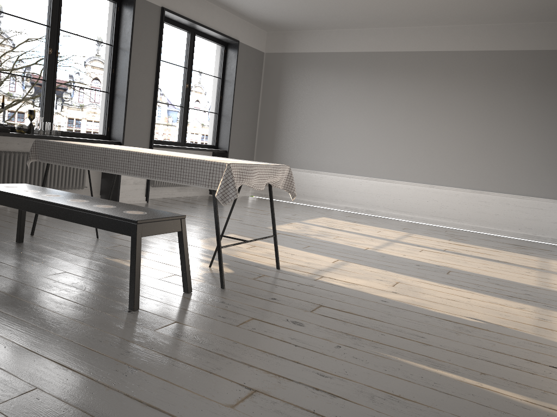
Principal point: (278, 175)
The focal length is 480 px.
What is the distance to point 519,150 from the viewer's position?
22.1 ft

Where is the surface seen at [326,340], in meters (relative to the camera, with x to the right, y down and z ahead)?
(0.23, 0.80, 2.33)

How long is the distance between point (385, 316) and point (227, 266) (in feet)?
4.19

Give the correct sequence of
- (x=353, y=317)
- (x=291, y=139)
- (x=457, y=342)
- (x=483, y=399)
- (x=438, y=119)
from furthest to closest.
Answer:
(x=291, y=139)
(x=438, y=119)
(x=353, y=317)
(x=457, y=342)
(x=483, y=399)

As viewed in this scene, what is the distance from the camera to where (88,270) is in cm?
309

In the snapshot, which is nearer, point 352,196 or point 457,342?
point 457,342

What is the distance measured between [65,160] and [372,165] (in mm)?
5192

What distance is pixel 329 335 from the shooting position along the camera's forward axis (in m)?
2.39

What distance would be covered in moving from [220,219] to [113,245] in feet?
6.39

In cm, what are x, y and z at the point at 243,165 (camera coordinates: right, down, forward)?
(-22, -7, 305)

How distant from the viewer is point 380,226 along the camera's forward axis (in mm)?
6484

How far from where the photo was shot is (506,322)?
2882mm

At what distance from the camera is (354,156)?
7918 mm

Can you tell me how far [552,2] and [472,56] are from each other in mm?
1350

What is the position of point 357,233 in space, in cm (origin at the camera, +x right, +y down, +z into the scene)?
(93, 69, 569)

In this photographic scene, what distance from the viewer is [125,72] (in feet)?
19.7

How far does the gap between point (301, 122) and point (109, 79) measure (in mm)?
3459

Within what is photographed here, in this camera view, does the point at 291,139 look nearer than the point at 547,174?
No

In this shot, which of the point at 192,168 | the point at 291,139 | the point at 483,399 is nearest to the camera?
the point at 483,399

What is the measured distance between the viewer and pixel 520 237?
6.71 meters

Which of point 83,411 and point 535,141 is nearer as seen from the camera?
point 83,411

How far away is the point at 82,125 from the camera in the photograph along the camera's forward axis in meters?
42.1

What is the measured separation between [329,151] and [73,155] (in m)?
5.15
